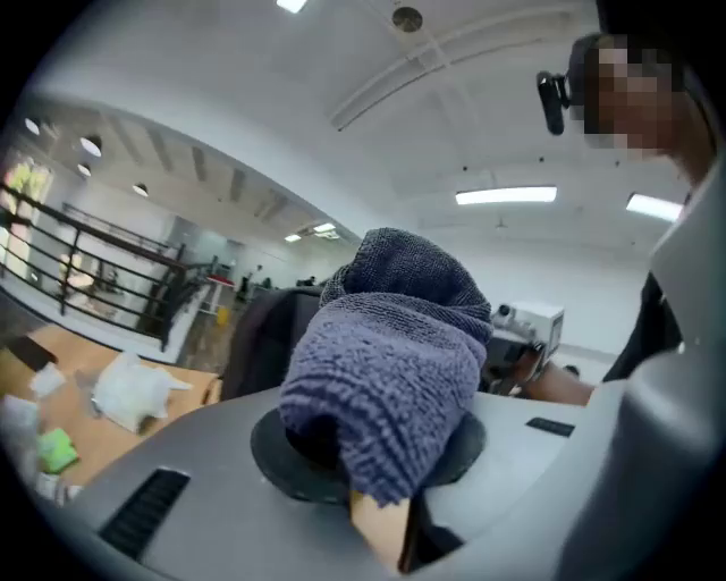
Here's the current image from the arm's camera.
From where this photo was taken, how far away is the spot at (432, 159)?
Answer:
Looks like 205.7 centimeters.
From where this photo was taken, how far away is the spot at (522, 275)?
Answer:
Looks like 236.0 centimeters.
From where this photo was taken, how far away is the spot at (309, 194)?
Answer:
Looks like 187.1 centimeters.
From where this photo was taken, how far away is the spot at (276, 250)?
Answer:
Looks like 478.4 centimeters.
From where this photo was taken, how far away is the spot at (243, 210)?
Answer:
Looks like 402.0 centimeters.
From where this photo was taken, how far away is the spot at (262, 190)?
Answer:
Looks like 356.3 centimeters.
